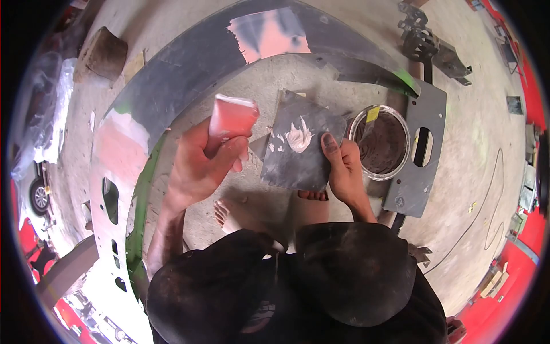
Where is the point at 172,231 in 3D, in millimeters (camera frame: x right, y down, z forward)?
(-166, 86, 226)

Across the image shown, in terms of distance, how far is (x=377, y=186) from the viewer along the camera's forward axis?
21.53 inches

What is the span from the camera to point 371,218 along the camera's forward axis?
0.884 feet

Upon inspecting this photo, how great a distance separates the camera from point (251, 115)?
178mm

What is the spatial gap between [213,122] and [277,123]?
97 millimetres

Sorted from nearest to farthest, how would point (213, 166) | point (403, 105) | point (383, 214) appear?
point (213, 166) < point (403, 105) < point (383, 214)

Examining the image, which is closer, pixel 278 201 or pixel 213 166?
pixel 213 166

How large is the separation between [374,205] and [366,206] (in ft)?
1.255

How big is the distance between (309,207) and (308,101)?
38.8 centimetres

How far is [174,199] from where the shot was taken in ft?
0.618

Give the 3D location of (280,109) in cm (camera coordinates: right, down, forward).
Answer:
(0.1, -9.3, 23.6)

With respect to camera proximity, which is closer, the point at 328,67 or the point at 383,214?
the point at 328,67

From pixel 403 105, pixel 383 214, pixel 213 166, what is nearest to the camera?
pixel 213 166

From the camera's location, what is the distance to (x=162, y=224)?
0.674ft

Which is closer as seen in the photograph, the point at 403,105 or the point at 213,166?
the point at 213,166

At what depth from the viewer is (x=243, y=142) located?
0.671ft

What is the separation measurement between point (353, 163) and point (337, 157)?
0.095 feet

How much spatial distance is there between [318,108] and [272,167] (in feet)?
0.355

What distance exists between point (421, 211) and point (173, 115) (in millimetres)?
725

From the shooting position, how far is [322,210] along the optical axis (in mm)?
549

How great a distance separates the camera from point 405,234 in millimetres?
597

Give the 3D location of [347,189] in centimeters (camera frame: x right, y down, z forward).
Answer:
(9.4, 1.9, 23.1)

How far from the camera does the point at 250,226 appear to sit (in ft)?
1.837
